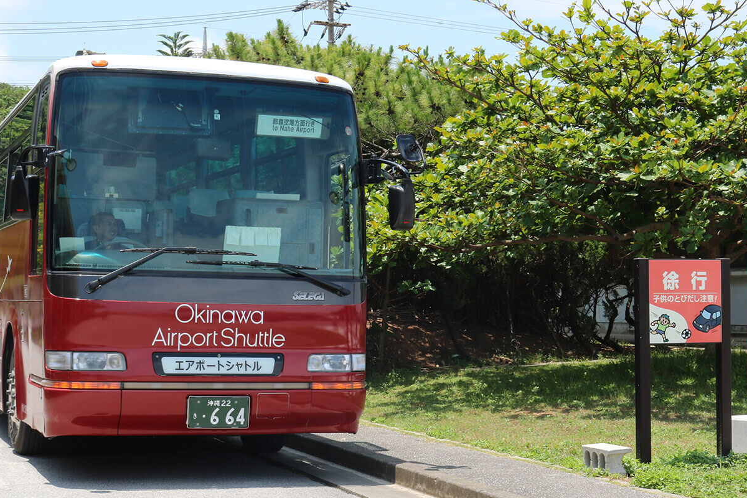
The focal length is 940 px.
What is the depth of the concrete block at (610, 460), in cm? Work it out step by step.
Edges: (582, 444), (629, 452)
Real size ≈ 34.5 cm
Apparent size = √((629 − 582)² + (452 − 444)²) = 48 px
Distance from the camera = focal length × real size ÷ apparent size = 940 × 34.5 ÷ 48 = 675.6 cm
